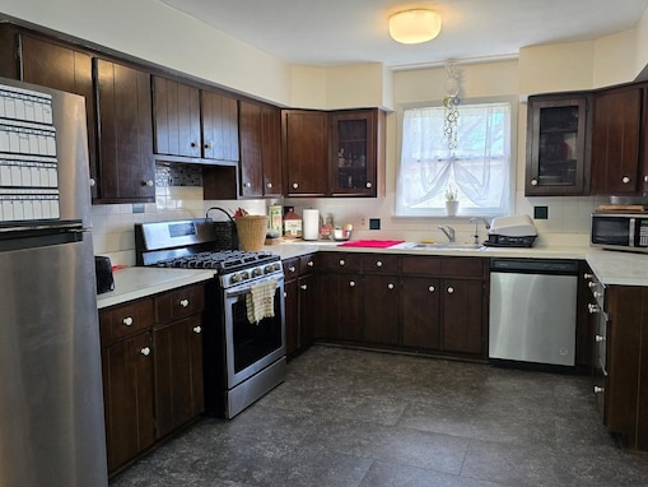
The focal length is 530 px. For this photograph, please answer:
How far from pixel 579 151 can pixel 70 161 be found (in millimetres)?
3738

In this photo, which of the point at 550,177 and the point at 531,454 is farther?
the point at 550,177

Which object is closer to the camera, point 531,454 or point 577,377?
point 531,454

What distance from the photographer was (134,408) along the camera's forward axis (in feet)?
8.60

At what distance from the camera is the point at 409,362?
14.2 feet

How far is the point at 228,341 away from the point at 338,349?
1.68 metres

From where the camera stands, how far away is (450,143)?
16.2 feet

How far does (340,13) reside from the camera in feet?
11.3

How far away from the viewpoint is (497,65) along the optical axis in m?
4.72

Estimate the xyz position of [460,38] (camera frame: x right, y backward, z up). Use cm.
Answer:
(102, -405, 154)

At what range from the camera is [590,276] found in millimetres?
3710

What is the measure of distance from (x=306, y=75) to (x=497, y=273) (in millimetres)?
2418

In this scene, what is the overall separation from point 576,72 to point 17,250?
403 centimetres

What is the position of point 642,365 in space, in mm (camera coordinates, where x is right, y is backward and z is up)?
(1672, -2815, -640)

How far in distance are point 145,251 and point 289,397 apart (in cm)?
138

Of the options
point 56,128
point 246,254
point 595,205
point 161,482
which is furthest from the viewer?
point 595,205

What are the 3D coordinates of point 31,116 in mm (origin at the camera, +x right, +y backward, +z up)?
(-1036, -1876, 448)

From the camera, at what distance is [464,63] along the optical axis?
188 inches

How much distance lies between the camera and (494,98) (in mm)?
4754

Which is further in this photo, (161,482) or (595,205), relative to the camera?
(595,205)

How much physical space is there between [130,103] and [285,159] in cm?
199

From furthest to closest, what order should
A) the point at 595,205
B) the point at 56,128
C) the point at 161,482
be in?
the point at 595,205, the point at 161,482, the point at 56,128

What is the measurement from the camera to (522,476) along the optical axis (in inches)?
102
